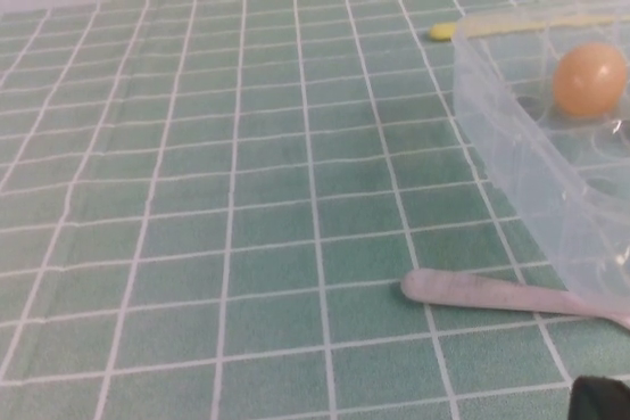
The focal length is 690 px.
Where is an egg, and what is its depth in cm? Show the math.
Location: (590, 76)
Opposite edges: (589, 42), (589, 118)
Size in the image = 118 - 42 = 76 px
Actual size ≈ 4.7 cm
Distance from the camera = focal length · actual size / size in the image = 690 · 4.7 / 76 = 42.7 cm
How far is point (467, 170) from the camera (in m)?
0.394
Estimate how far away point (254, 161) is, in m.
0.430
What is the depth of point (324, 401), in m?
0.279
